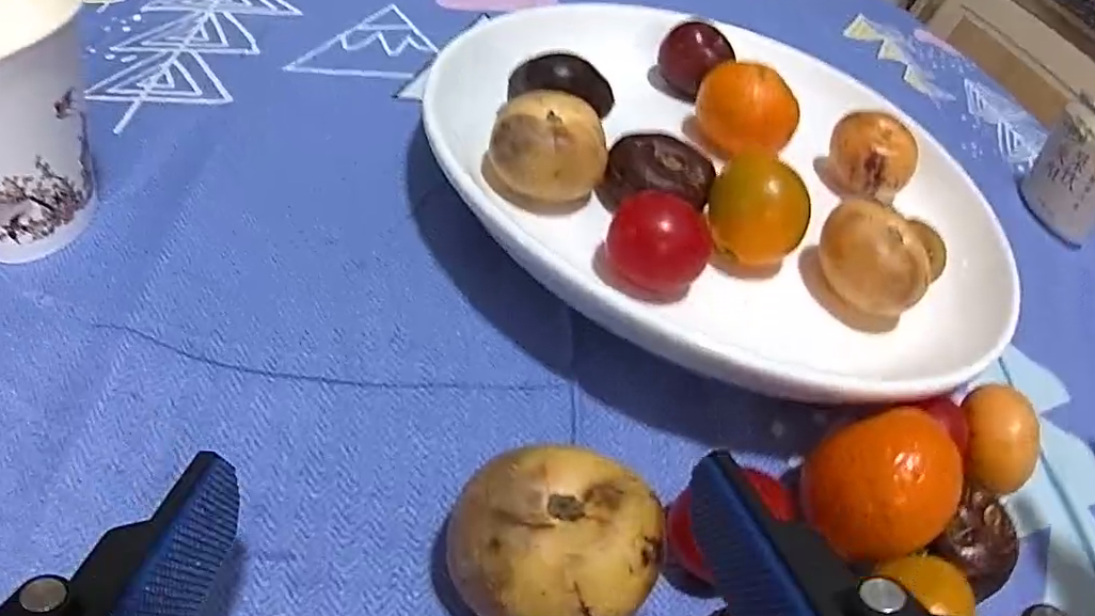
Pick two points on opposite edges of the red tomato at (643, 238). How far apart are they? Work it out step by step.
Actual span ≈ 3.2 cm
Opposite edges: (612, 218), (699, 276)
Span in pixels = √((699 − 612)² + (276 − 218)²) = 105 px
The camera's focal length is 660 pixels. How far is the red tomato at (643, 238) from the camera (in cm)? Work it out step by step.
Distance from the camera = focal length × actual span / span in pixels = 660 × 3.2 / 105 = 20.1 cm
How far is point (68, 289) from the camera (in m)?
0.192
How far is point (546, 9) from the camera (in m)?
0.304
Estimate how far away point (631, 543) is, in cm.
11.8
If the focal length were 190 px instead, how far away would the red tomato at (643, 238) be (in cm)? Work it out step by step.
Distance from the camera = focal length × actual span / span in pixels = 190 × 3.2 / 105 = 5.8 cm
